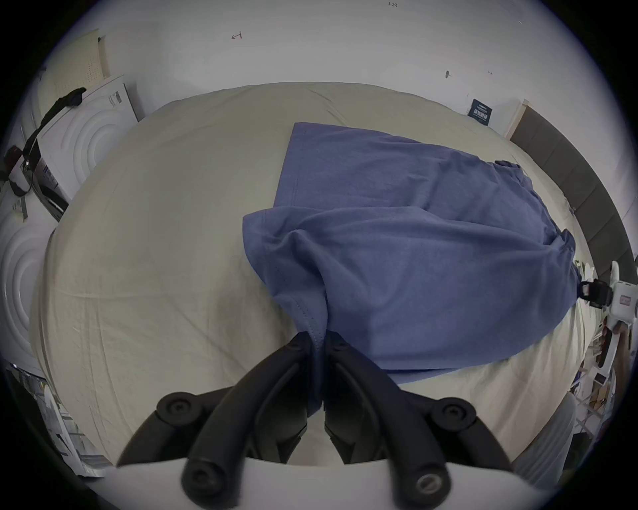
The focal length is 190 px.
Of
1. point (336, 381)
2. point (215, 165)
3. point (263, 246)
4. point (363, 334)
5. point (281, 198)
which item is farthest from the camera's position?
point (215, 165)

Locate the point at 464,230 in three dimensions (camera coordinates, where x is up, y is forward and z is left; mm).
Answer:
(25, 148, -142)

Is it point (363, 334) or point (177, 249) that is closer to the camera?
point (363, 334)

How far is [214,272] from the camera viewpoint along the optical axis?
0.140 metres

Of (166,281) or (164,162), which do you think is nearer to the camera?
(166,281)

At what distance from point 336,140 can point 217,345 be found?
269 millimetres

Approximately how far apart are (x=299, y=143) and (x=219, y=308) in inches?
8.67

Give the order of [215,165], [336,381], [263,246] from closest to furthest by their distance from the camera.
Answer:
[336,381] → [263,246] → [215,165]

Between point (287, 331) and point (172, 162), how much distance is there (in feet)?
1.025

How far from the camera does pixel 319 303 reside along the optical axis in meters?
0.122

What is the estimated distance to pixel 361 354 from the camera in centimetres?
8.4

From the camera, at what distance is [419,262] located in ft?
0.463

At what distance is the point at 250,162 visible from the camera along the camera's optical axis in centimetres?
20.9

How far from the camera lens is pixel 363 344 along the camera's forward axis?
117 millimetres

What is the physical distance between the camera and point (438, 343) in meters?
0.116

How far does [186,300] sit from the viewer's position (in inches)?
5.01

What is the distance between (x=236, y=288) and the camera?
0.443 feet

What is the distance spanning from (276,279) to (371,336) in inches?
3.05

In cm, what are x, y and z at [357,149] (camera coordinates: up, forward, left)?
(14.1, 22.1, -5.0)

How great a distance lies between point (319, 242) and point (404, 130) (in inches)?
12.47

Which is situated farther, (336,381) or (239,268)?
(239,268)

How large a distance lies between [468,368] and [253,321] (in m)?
0.178

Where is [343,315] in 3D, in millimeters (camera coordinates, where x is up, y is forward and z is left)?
(-40, 121, -16)
